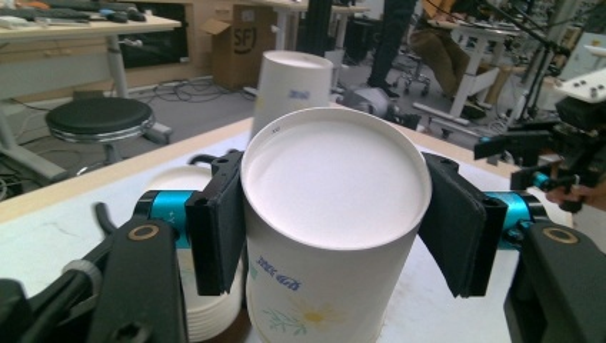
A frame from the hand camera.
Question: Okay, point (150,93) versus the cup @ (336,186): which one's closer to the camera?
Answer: The cup @ (336,186).

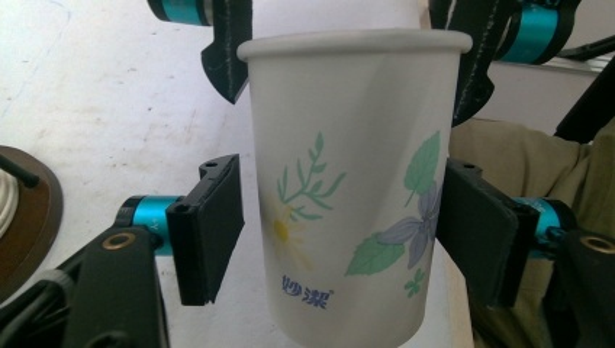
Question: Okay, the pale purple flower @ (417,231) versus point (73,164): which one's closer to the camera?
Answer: The pale purple flower @ (417,231).

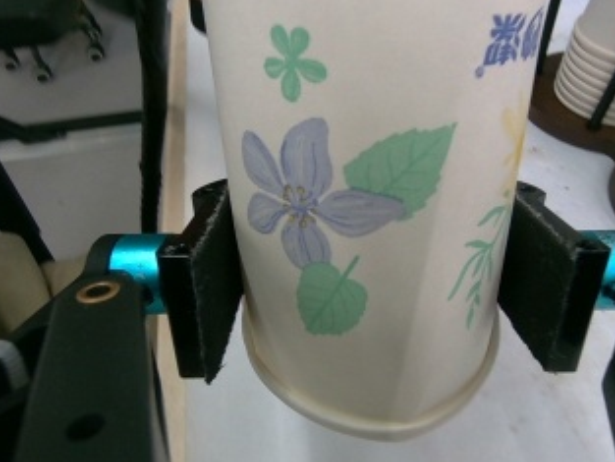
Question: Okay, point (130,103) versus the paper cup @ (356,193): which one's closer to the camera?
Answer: The paper cup @ (356,193).

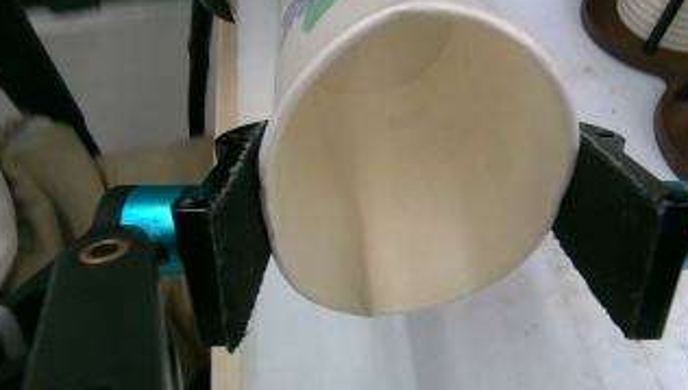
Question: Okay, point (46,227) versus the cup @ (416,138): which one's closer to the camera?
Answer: The cup @ (416,138).

